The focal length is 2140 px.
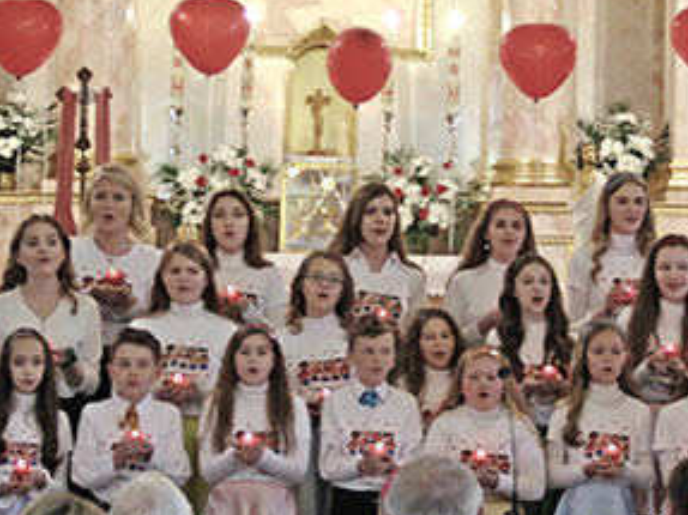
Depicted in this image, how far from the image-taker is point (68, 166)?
38.2ft

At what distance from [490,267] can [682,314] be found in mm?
931

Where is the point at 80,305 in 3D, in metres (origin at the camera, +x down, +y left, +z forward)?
(0.18, 0.97, 7.94)

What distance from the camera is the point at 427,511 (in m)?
4.49

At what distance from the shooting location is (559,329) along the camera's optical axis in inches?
316

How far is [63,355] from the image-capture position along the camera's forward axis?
7.78m

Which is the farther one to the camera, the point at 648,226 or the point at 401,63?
the point at 401,63

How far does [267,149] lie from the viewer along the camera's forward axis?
14988 millimetres

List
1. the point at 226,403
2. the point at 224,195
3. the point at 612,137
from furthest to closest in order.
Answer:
the point at 612,137, the point at 224,195, the point at 226,403

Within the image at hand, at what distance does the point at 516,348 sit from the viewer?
26.3 feet

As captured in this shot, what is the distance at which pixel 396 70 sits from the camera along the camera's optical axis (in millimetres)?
15197

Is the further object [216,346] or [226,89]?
[226,89]

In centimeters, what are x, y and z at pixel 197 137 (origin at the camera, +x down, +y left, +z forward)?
(-85, 103, 1514)

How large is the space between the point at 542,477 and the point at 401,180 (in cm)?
685

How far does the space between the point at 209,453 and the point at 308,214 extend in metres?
6.88

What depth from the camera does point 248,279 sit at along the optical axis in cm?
840

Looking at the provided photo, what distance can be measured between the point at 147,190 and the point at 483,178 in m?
2.35

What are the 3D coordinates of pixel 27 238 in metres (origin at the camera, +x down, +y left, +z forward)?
(-0.07, 1.16, 7.87)

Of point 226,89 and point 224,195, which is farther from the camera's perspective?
point 226,89

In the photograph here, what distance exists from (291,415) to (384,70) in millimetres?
4130

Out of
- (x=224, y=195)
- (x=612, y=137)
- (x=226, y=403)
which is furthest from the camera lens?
(x=612, y=137)

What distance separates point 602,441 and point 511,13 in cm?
780

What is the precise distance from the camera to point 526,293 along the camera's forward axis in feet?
26.2
